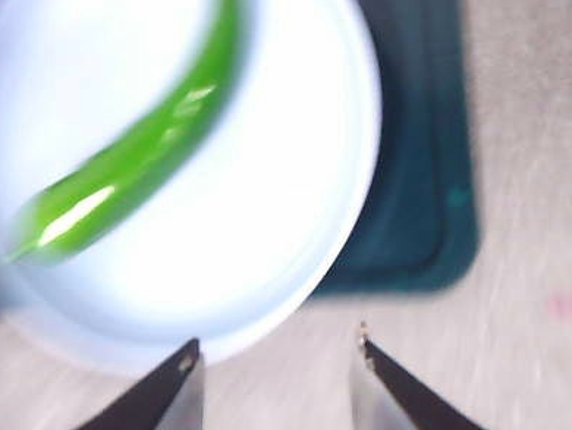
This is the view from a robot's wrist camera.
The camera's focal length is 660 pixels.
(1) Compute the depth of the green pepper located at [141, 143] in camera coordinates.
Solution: Roughly 26.2 cm.
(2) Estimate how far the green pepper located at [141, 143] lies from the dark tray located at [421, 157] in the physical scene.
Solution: 11.0 cm
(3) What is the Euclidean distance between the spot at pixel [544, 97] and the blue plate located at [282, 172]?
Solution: About 10.3 cm, straight-line.
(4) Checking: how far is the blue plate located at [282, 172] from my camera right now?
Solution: Somewhere near 27.1 cm.
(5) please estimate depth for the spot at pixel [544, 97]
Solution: That's 24.6 cm.
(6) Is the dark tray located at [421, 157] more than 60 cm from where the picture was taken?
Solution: No.
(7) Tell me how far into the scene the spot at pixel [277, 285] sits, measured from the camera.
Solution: 26.3 cm or so.
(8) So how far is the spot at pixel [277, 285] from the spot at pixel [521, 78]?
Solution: Best guess: 12.1 cm.
